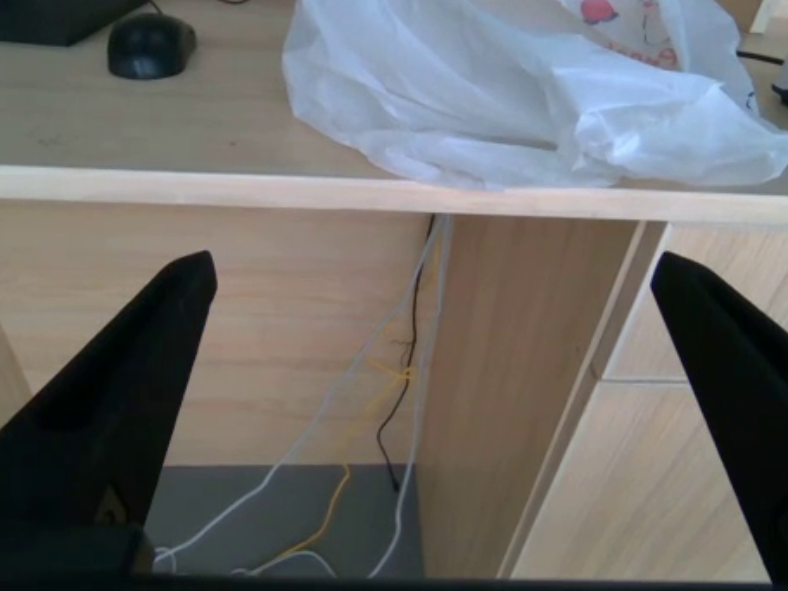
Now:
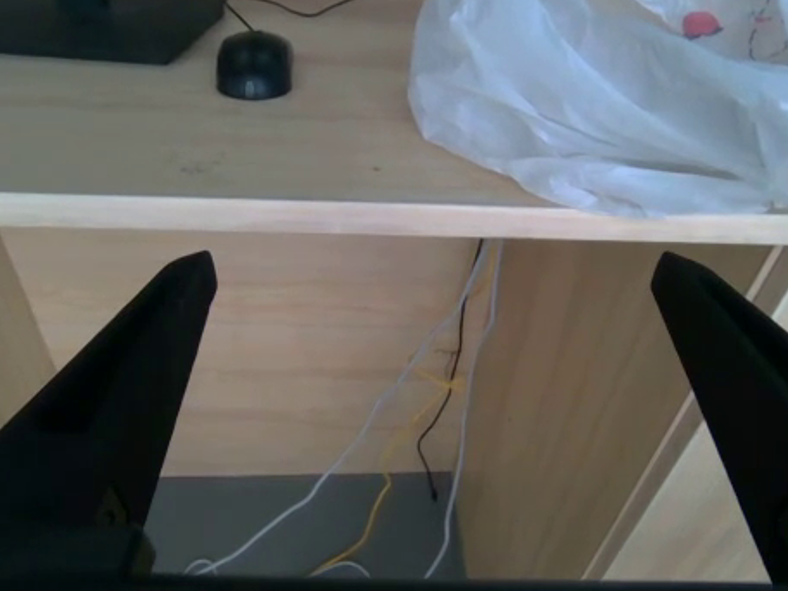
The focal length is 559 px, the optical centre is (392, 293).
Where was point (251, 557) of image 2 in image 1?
[207, 544]
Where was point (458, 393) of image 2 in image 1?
[414, 383]
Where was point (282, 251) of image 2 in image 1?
[231, 239]
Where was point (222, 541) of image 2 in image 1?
[180, 528]
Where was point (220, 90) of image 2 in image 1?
[110, 70]
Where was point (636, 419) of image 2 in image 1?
[541, 401]
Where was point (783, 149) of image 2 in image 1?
[564, 113]
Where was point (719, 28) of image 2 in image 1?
[615, 14]
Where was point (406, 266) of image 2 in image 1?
[356, 256]
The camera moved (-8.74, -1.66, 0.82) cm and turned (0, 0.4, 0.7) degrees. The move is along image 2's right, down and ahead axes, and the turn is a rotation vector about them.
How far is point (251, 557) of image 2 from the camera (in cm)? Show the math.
In image 1: (207, 544)
Lens distortion: small
Corrected for the turn = (207, 544) rotated by (0, -0.4, -0.7) degrees = (206, 547)
Disparity in x = 206 − 251 = -45 px
Pixels from centre = 206 − 392 = -186 px
Depth = (focal length × move right − pixels from centre × move ahead) / disparity = (559 × (-8.74) − (-186) × 0.82) / (-45) = (-4885.66 − (-152.52)) / (-45) = -4733.14 / (-45) = 105.2 cm
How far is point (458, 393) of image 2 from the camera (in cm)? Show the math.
In image 1: (414, 383)
Lens distortion: small
Corrected for the turn = (414, 383) rotated by (0, -0.4, -0.7) degrees = (411, 383)
Disparity in x = 411 − 458 = -47 px
Pixels from centre = 411 − 392 = 19 px
Depth = (focal length × move right − pixels from centre × move ahead) / disparity = (559 × (-8.74) − 19 × 0.82) / (-47) = (-4885.66 − 15.58) / (-47) = -4901.24 / (-47) = 104.3 cm
